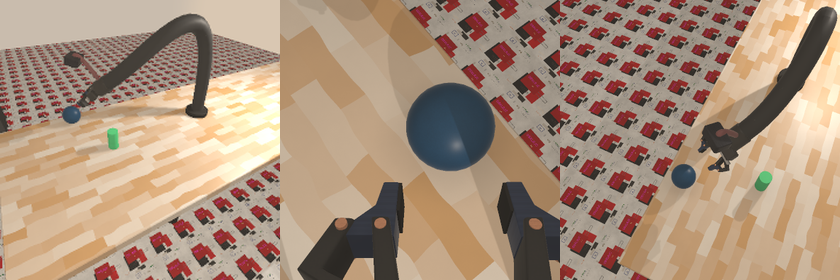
Depth to the ball located at (450, 127), please.
A: 7.1 inches
B: 13.8 inches
Answer: A: 7.1 inches
Say the depth of the point at (281, 131).
A: 6.6 inches
B: 9.5 inches
Answer: B: 9.5 inches
how far away is the point at (390, 66) from the camera in this shot
A: 10.2 inches
B: 16.6 inches
Answer: A: 10.2 inches
